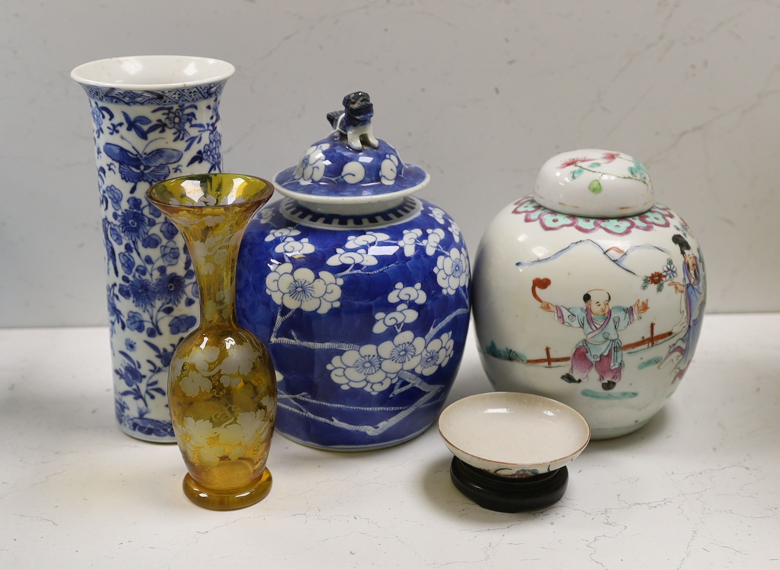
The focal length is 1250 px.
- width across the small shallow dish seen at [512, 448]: 8.5 centimeters
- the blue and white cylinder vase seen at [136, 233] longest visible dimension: 24.4 centimeters
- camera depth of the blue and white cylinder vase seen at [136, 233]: 79.0 centimeters
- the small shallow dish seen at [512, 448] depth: 78.5 centimeters
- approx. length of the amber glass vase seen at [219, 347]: 20.1 centimeters
